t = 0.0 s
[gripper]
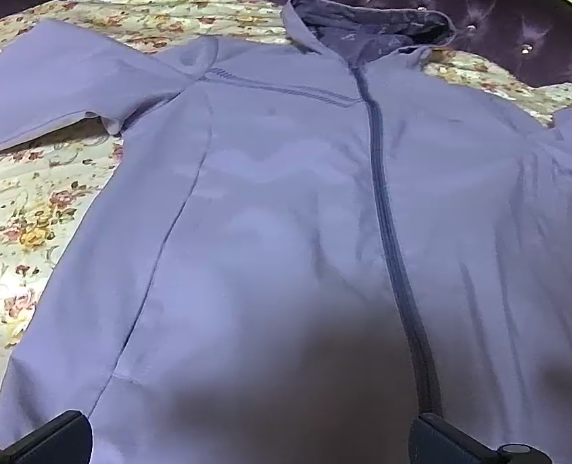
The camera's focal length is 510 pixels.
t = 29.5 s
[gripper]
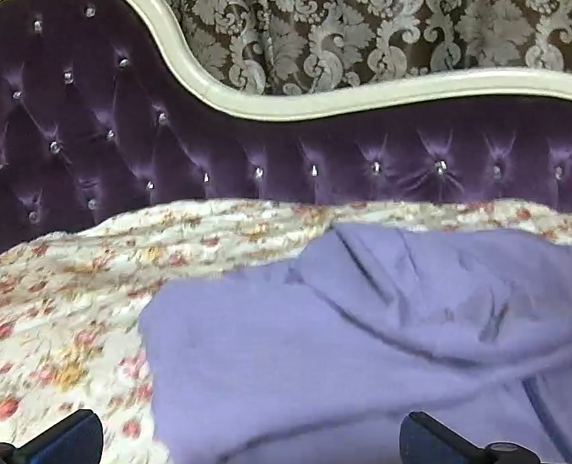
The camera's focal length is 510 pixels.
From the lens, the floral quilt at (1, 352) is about 15.5 inches away.
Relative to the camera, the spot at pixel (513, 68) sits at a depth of 27.2 inches.
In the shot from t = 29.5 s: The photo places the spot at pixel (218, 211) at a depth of 30.9 inches.
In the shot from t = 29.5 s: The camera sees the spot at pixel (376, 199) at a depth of 30.3 inches.
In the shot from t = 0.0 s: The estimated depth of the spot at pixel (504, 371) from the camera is 10.7 inches.
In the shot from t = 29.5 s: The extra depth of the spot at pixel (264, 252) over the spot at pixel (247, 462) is 14.1 inches.
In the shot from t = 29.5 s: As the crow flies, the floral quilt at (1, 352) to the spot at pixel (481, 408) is 15.5 inches.
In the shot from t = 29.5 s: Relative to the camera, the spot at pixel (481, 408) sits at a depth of 10.3 inches.
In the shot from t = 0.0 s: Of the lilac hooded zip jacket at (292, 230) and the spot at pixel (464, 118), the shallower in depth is the lilac hooded zip jacket at (292, 230).
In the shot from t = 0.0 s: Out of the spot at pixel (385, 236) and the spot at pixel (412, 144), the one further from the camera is the spot at pixel (412, 144).
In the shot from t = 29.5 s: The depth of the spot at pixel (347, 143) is 30.4 inches.
